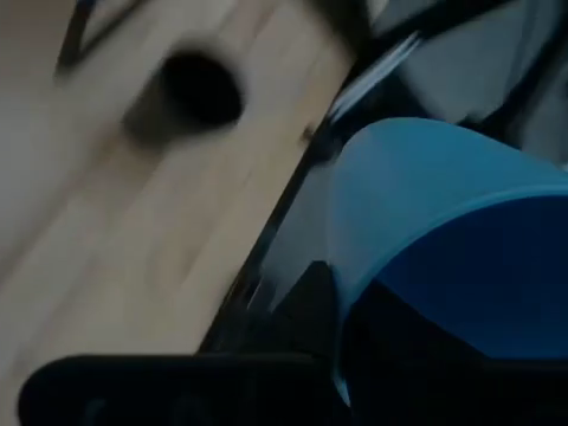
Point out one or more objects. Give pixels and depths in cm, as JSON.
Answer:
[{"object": "blue cup", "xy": [484, 238], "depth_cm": 13.8}]

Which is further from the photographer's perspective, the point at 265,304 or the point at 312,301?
the point at 265,304

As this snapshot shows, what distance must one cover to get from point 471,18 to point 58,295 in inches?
23.58

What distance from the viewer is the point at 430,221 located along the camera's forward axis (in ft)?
0.24

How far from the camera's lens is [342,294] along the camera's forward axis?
8.7 centimetres

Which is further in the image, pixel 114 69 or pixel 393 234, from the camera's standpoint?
pixel 114 69

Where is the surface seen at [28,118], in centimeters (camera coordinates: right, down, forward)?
(-22.9, -8.5, 35.0)

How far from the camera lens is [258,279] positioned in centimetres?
43.5

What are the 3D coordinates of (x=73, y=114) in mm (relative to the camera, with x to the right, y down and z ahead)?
(-201, -95, 373)

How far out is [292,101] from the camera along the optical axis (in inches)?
21.49

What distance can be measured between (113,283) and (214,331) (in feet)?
0.42

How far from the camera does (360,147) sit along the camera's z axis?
0.14 meters

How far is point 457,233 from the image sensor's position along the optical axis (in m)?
0.14

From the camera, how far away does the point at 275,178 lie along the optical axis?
0.52 meters

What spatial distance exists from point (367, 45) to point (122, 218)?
45.2 centimetres

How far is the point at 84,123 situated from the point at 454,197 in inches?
15.26

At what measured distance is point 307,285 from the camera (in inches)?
3.49

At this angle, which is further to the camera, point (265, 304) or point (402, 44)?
point (402, 44)
